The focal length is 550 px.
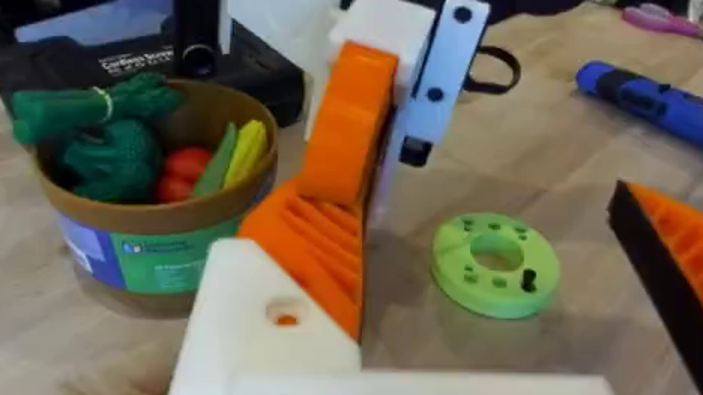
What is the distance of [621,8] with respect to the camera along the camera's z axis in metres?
0.86

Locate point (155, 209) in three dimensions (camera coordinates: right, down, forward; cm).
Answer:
(-9.9, 0.6, 27.7)

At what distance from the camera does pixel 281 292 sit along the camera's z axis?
0.11 metres

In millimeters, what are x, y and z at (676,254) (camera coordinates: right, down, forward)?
(80, 14, 135)

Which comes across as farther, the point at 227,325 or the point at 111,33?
the point at 111,33

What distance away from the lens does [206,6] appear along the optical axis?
319 millimetres

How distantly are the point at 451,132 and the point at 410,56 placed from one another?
36.0cm

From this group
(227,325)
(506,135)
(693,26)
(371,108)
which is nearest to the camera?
(227,325)

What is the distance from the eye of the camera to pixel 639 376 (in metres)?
0.34

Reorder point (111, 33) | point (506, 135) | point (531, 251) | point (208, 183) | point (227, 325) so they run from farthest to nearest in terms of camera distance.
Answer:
point (111, 33)
point (506, 135)
point (531, 251)
point (208, 183)
point (227, 325)

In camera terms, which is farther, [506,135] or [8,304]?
[506,135]

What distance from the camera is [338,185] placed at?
16.0 centimetres

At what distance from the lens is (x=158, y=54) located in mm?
488

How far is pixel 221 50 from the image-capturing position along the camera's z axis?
1.107ft

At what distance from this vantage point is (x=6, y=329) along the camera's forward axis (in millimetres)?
330

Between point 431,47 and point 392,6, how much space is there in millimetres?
27

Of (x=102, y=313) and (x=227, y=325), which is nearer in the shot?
(x=227, y=325)

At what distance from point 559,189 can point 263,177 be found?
0.942 feet

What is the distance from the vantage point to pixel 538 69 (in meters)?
0.67

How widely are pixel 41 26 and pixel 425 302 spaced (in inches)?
51.99

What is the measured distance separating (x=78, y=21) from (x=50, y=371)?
4.250 feet

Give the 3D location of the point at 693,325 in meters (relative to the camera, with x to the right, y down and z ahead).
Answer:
(0.078, 0.029, 0.125)
